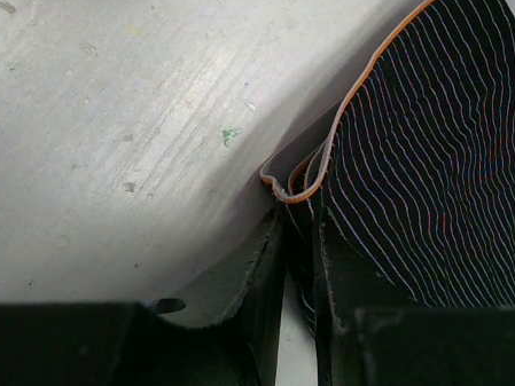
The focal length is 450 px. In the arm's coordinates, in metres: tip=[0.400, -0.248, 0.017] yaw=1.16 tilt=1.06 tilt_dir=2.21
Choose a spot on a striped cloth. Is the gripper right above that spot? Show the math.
Striped cloth: pixel (418, 167)
Spot straight below the gripper: (300, 211)
Error right in the image ≈ 0.061 m
Error up in the image ≈ 0.012 m
Image right, in the arm's axes = (cos(yaw), sin(yaw)) = (cos(1.16), sin(1.16)) = (0.399, 0.917)
Image up, in the arm's axes = (-sin(yaw), cos(yaw)) = (-0.917, 0.399)
Move = error right × image right + error up × image up = 0.061 × (0.399, 0.917) + 0.012 × (-0.917, 0.399) = (0.013, 0.061) m
Goal = tip + move = (0.400, -0.248) + (0.013, 0.061) = (0.413, -0.187) m
Distance to move = √(0.013² + 0.061²) = 0.062 m
Lined up (within 0.02 m)? 0.062 ≥ 0.02, so no
